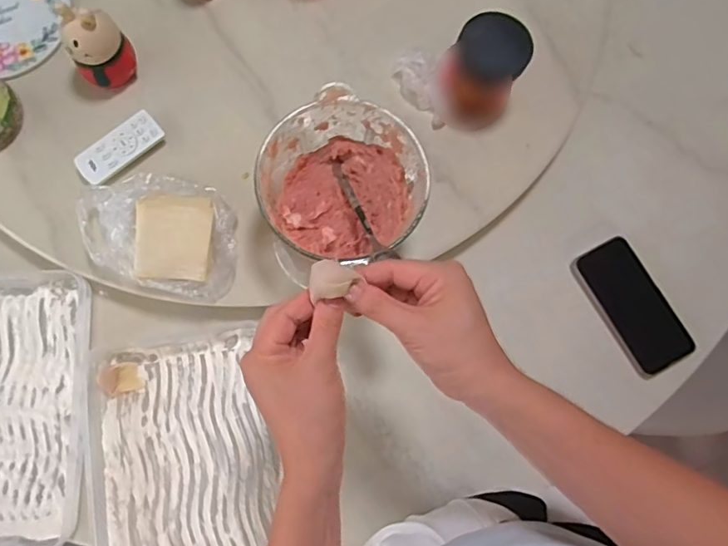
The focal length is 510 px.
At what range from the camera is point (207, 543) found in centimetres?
57.4

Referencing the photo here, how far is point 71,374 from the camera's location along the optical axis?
0.589m

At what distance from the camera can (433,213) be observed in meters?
0.634

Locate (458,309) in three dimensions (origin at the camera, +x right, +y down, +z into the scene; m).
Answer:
(0.061, 0.024, 0.346)

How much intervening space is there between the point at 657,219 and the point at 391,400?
1.365 feet

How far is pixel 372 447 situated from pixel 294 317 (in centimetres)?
31.1

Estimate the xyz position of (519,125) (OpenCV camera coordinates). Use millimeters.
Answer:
(193, -186, 658)

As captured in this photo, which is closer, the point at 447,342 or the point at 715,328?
the point at 447,342

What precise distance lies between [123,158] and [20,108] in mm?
157

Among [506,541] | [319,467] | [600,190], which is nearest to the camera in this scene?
[319,467]

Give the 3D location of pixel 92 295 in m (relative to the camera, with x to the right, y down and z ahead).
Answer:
(-0.337, 0.028, 0.608)

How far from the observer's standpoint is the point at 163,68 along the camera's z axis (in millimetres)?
633

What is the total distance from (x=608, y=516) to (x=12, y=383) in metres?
0.621

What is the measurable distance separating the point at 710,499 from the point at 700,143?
556mm

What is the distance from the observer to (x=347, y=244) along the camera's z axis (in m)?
0.559

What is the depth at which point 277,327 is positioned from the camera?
35.4 centimetres

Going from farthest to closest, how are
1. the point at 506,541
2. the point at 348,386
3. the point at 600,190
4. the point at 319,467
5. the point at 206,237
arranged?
the point at 600,190
the point at 348,386
the point at 206,237
the point at 506,541
the point at 319,467

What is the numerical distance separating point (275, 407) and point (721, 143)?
723 millimetres

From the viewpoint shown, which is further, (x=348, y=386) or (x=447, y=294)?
(x=348, y=386)

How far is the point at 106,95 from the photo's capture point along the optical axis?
0.616 meters

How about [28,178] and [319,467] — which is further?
[28,178]

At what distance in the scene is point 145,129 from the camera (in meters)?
0.596

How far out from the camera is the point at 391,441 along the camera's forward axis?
0.614 metres
